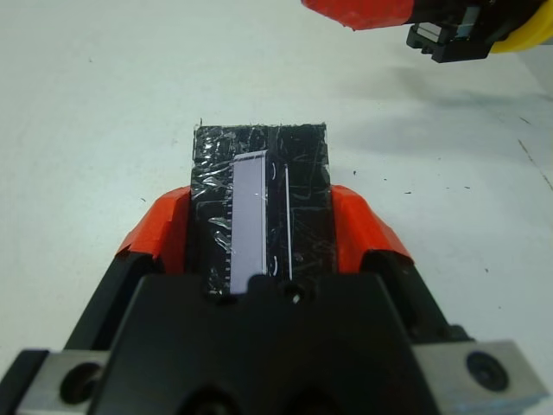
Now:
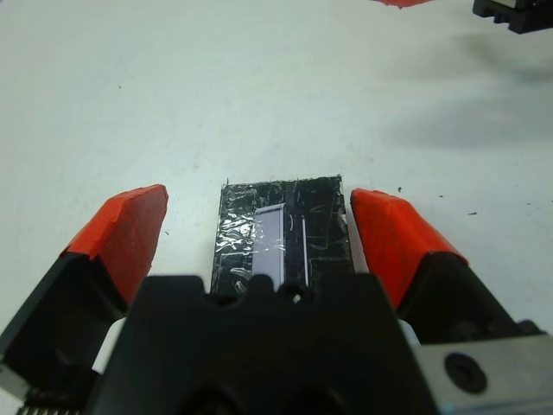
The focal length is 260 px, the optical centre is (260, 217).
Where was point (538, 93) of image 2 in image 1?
[451, 114]
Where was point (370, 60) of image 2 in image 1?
[329, 76]
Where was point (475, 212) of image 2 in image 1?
[410, 191]
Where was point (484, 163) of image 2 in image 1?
[414, 160]
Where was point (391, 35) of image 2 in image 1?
[345, 59]
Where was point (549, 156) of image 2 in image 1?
[460, 158]
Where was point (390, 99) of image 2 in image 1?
[345, 107]
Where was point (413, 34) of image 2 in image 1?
[361, 61]
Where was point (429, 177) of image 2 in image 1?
[375, 166]
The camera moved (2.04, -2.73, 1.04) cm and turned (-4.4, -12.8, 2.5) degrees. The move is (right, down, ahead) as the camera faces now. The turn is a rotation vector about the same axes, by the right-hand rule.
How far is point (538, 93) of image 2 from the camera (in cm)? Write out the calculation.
Same point in image 1: (451, 114)
Lens distortion: too large to triangulate
Estimated depth ≈ 14.1 cm
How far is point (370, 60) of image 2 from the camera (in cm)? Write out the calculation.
Same point in image 1: (329, 76)
Lens distortion: small
Corrected for the turn = (329, 76) rotated by (4.4, 12.8, -2.5) degrees = (394, 30)
Parallax in y = 30 - 60 = -30 px
Pixels from centre = 30 - 217 = -187 px
Depth = (focal length * move down - pixels from centre * move ahead) / parallax = (260 * (-2.73) - (-187) * 1.04) / (-30) = (-709.8 - (-194.48)) / (-30) = -515.32 / (-30) = 17.2 cm
